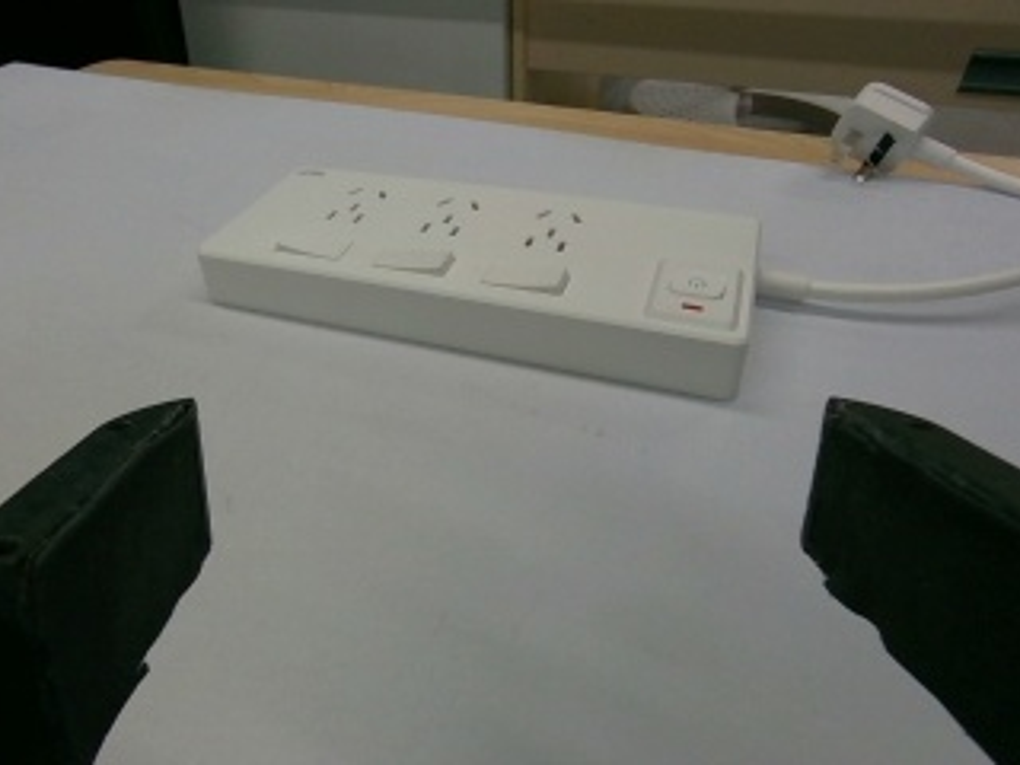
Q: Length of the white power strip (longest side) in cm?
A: At full length, the white power strip measures close to 21.2 centimeters.
